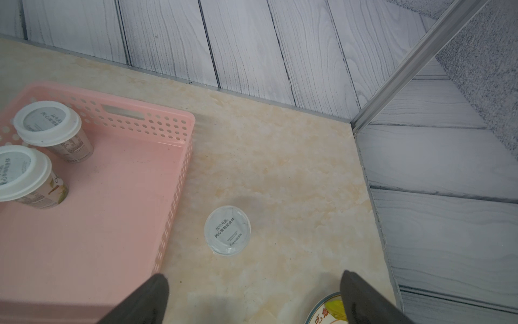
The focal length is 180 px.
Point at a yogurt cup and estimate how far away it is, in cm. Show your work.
Location: (47, 124)
Endpoints: (47, 148), (66, 106)
Size in pixels = sqrt((66 - 47)^2 + (148 - 106)^2) = 46 px
Physical size ≈ 6.6 cm
Distance from the camera = focal length * physical size / size in pixels = 180 * 6.6 / 46 = 25.8 cm
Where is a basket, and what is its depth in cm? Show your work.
Location: (81, 251)
Endpoints: (97, 92), (97, 306)
Size in pixels = 306 - 92 = 214 px
Physical size ≈ 30.2 cm
Distance from the camera = focal length * physical size / size in pixels = 180 * 30.2 / 214 = 25.4 cm
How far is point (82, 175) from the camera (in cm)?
30.9
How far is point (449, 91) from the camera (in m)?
0.377
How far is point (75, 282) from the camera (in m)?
0.246
